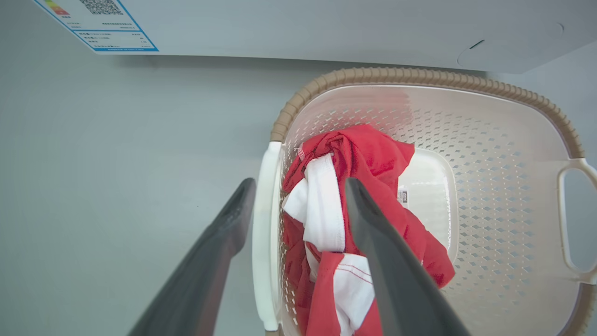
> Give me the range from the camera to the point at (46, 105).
The point at (46, 105) is at a depth of 237mm.
